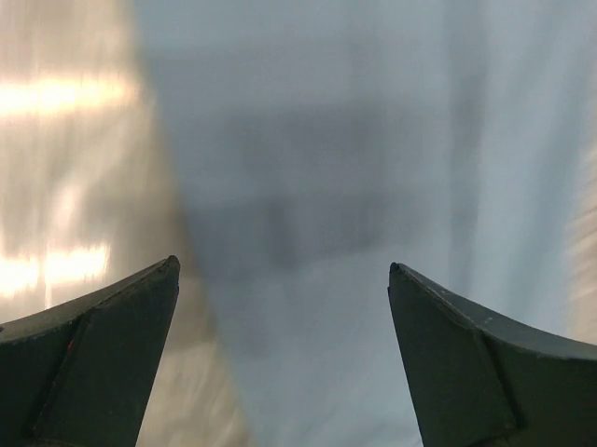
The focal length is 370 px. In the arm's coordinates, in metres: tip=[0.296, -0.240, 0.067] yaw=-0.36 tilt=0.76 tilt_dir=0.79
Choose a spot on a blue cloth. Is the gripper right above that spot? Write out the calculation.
Blue cloth: at (351, 137)
Going straight down, the gripper lands at: (251, 240)
Gap right in the image ≈ 0.056 m
Gap up in the image ≈ 0.055 m
Image right, in the arm's axes = (cos(yaw), sin(yaw)) = (cos(-0.36), sin(-0.36)) = (0.936, -0.352)
Image up, in the arm's axes = (-sin(yaw), cos(yaw)) = (0.352, 0.936)
Move = gap right · image right + gap up · image up = 0.056 · (0.936, -0.352) + 0.055 · (0.352, 0.936) = (0.072, 0.032) m
New position = tip + move = (0.296, -0.240) + (0.072, 0.032) = (0.368, -0.208) m
Distance to move = √(0.072² + 0.032²) = 0.079 m
Lined up (within 0.02 m)? 0.079 ≥ 0.02, so no
